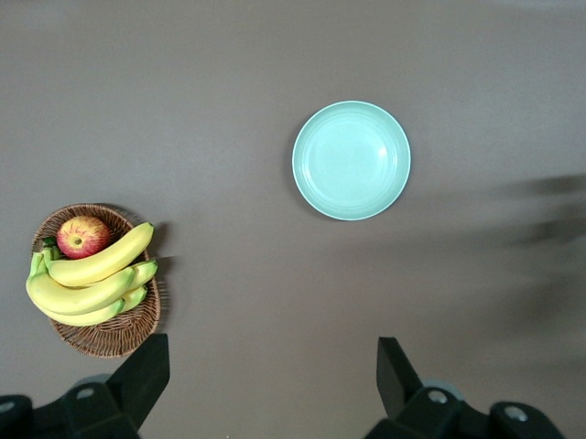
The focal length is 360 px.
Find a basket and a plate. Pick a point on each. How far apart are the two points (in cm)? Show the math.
Basket: pixel (113, 338), depth ≈ 64.7 cm
Plate: pixel (351, 150), depth ≈ 61.1 cm
Difference in the image plane ≈ 54.7 cm
Depth difference = 64.7 − 61.1 = 3.6 cm
Total distance = √(difference in the image plane² + depth difference²) = √(54.7² + 3.6²) = 54.8 cm
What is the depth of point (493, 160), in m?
0.619
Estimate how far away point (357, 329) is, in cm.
65.8
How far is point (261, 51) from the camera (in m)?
0.595
